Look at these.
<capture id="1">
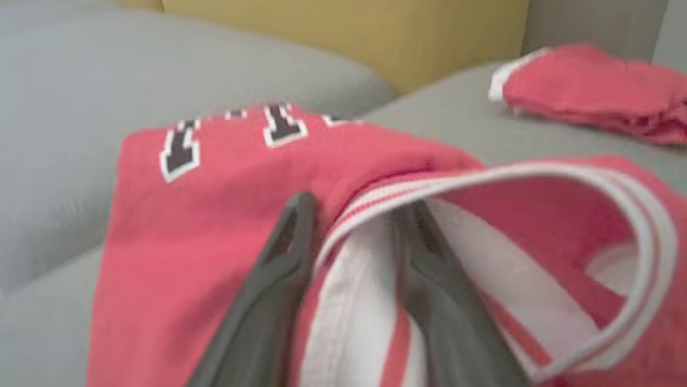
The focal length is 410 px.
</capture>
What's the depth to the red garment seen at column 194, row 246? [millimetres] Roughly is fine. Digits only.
118
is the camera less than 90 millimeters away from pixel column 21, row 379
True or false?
false
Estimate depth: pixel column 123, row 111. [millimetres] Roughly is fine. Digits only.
517
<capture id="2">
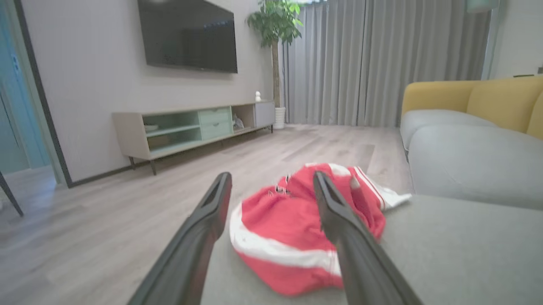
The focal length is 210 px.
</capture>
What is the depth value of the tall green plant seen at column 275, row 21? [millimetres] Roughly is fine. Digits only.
2885
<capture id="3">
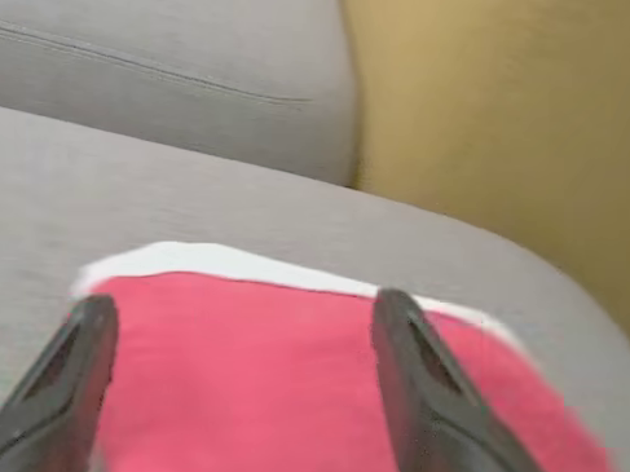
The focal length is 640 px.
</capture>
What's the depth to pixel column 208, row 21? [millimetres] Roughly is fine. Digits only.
469
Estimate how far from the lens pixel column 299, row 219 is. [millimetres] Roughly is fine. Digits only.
300
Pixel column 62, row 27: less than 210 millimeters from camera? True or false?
false
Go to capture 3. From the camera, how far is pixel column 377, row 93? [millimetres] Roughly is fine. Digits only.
532
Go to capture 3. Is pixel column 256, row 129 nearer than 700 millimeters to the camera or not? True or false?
true
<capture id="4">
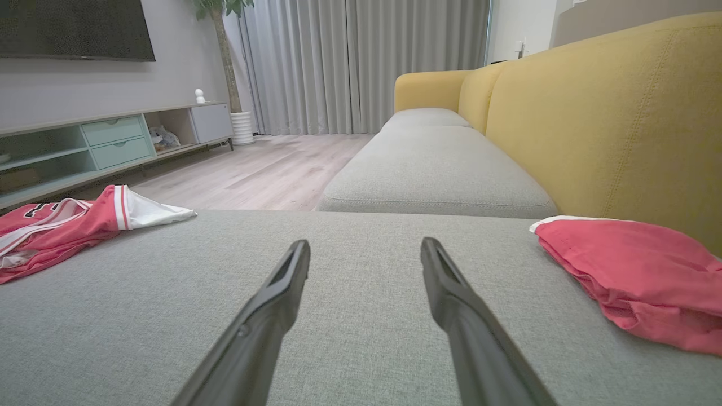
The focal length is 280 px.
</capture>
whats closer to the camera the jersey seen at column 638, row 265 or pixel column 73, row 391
pixel column 73, row 391
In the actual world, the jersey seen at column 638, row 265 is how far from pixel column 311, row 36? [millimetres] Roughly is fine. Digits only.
3952
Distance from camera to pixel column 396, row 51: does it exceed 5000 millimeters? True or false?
false
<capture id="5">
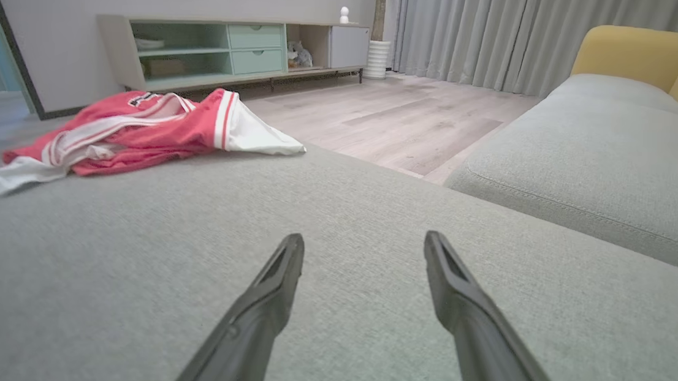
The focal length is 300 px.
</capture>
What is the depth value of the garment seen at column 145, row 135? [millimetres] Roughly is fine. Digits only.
376
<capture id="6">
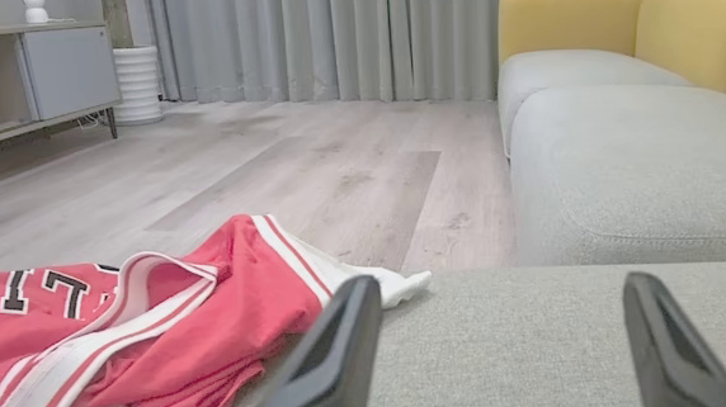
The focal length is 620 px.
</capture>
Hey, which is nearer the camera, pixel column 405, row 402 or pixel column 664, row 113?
pixel column 405, row 402
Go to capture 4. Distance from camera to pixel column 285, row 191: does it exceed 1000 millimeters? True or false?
true
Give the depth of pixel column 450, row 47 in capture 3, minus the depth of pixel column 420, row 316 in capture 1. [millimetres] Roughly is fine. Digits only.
370
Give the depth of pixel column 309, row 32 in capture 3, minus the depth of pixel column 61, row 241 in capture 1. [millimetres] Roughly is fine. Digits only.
133
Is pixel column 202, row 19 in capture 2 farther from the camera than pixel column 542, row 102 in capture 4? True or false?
true
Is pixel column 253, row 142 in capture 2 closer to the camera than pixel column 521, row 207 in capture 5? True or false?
false
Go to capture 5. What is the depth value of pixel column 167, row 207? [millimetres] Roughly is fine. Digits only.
282
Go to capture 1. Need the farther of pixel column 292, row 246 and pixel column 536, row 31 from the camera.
pixel column 536, row 31
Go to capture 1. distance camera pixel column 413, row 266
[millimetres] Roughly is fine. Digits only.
83
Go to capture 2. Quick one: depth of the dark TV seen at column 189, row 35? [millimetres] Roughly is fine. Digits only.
2016
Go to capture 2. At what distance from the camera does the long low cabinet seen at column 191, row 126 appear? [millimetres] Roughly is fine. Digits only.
1948
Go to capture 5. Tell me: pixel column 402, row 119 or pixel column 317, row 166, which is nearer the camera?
pixel column 317, row 166
